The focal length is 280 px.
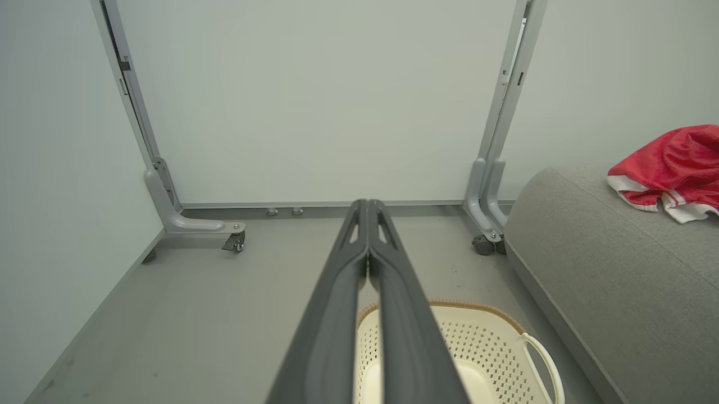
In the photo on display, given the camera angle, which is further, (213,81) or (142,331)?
(213,81)

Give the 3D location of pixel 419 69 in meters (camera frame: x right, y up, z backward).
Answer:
(0.158, 0.328, -0.723)

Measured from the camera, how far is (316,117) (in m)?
0.758

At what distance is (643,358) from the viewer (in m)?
0.362

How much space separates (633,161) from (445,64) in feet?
1.521

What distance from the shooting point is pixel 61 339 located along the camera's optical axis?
17.13 inches

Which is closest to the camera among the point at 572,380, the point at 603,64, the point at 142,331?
the point at 572,380

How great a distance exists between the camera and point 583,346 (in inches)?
18.37

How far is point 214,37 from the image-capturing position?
0.635 m

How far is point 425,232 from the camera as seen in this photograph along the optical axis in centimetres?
90.5

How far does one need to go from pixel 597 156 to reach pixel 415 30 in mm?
760

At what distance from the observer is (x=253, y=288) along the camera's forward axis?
0.690 meters

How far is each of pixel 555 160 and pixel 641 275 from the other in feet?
1.986

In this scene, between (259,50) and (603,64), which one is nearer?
(259,50)

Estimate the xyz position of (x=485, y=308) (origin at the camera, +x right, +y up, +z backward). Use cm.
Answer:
(22.5, -20.6, -48.3)

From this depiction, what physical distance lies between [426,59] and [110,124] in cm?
74.0

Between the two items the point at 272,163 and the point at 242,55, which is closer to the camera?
the point at 242,55

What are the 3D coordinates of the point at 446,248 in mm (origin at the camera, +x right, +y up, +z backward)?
(266, -170, -840)

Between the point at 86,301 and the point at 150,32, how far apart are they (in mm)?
595

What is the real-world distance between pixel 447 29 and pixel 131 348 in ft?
3.361

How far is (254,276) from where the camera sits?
72.1 cm

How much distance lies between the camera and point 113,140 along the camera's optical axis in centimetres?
55.4

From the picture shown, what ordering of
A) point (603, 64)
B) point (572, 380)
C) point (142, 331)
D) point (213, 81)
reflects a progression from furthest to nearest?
1. point (603, 64)
2. point (213, 81)
3. point (142, 331)
4. point (572, 380)
